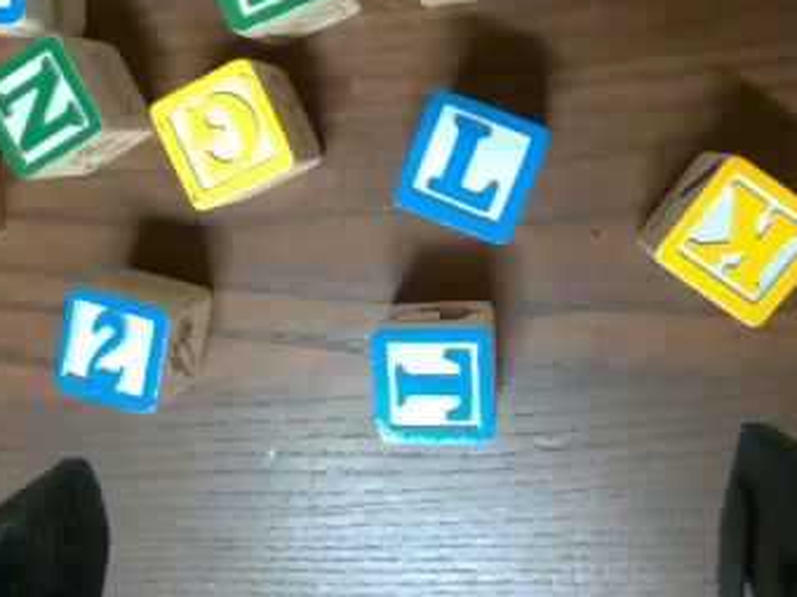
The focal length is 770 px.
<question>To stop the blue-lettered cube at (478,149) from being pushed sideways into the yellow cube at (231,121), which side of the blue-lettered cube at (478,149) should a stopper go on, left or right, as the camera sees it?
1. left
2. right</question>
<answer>1</answer>
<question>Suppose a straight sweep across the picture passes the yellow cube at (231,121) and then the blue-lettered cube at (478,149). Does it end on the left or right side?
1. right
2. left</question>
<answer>1</answer>
